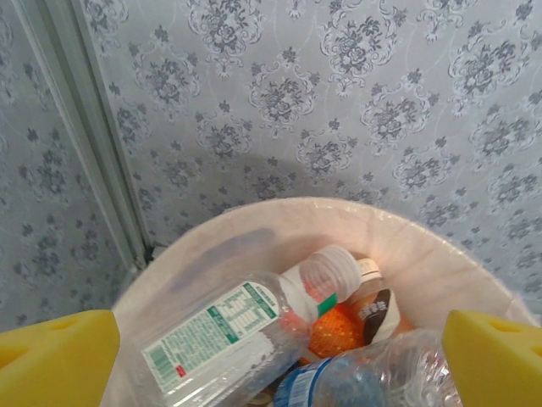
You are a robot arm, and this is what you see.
> If you stood in front of the camera looking at it, would the orange-labelled bottle located at x=373, y=304 be on your left?
Yes.
> For the orange-labelled bottle located at x=373, y=304 to come early in a sideways sweep across the picture, which side should the sweep start on, right or left?
Right.
